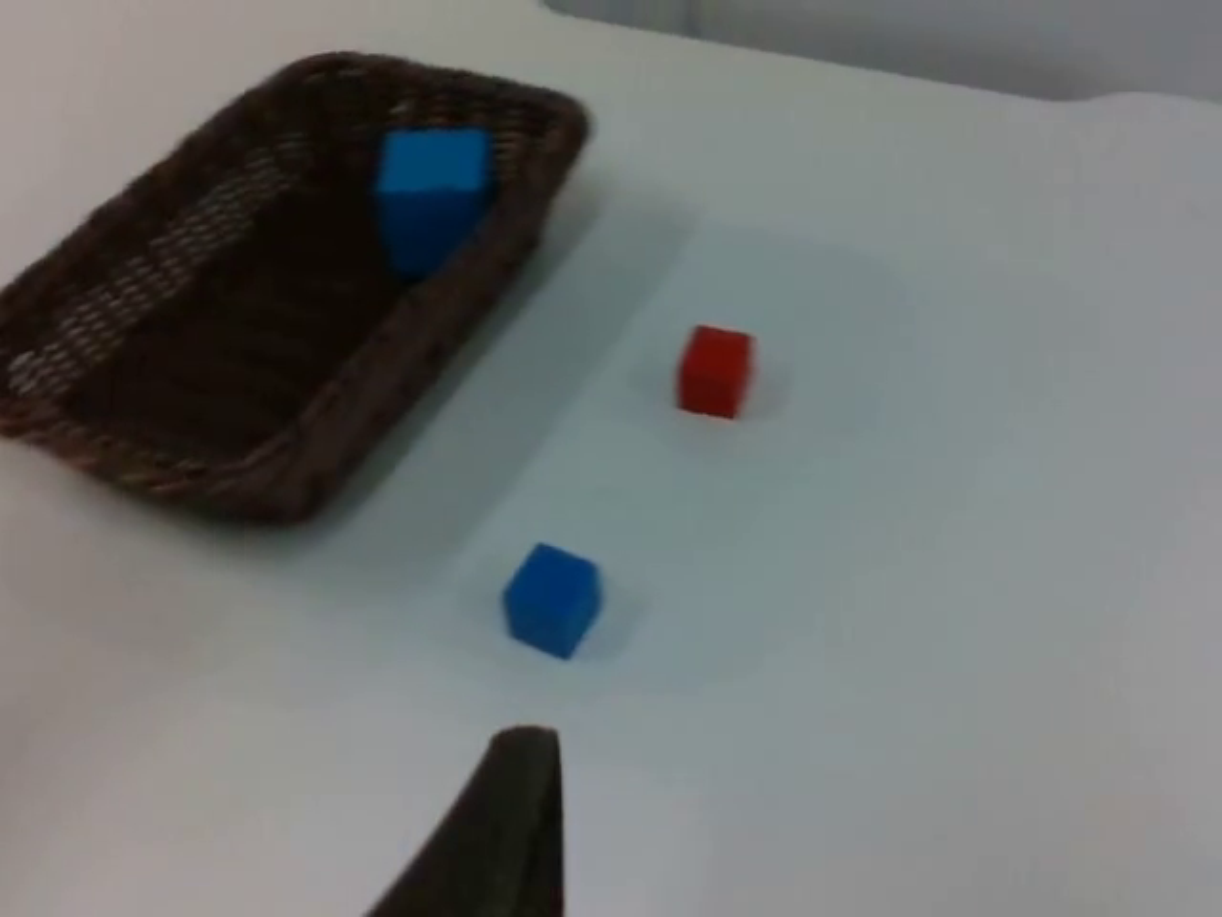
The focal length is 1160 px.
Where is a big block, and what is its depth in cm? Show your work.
Pixel: (434, 190)
Edge pixels: (377, 204), (487, 204)
Size in pixels = 487 − 377 = 110 px
Real size ≈ 5.5 cm
Depth = focal length × real size / size in pixels = 1160 × 5.5 / 110 = 58.0 cm
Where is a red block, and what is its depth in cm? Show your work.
Pixel: (716, 367)
Edge pixels: (706, 416), (723, 330)
Size in pixels = √((723 − 706)² + (416 − 330)²) = 88 px
Real size ≈ 4.2 cm
Depth = focal length × real size / size in pixels = 1160 × 4.2 / 88 = 55.4 cm
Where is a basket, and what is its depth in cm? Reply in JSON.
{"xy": [210, 478], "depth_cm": 45.2}
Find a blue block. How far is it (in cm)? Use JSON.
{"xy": [552, 600], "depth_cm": 45.8}
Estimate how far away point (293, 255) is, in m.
0.636
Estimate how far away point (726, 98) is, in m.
0.751
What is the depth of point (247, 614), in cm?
49.6
